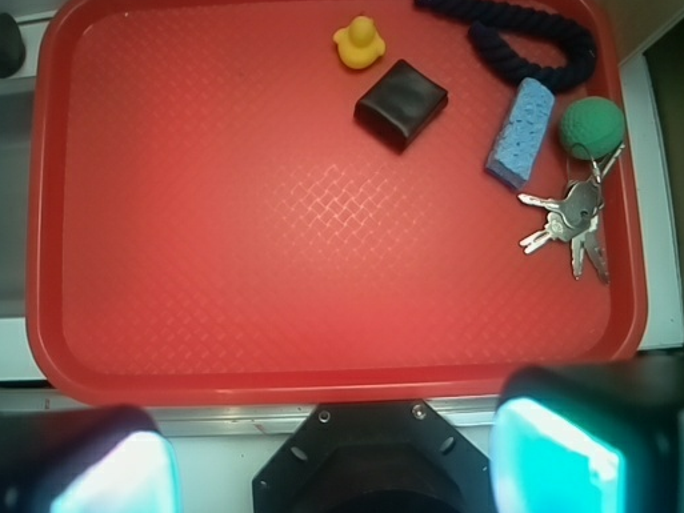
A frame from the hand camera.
Q1. dist the silver keys at (x=572, y=224) to the green ball at (x=594, y=125)? (Unit: centimetres) No need to be exact. Just the number.
A1. 7

Q2. dist the point at (x=315, y=456) to the point at (x=468, y=375)? (Unit: centimetres) No need to be exact. Just the number.
A2. 11

Q3. dist the point at (x=336, y=352) to the point at (x=274, y=112)? (Unit: centimetres) No need to be exact. Just the number.
A3. 17

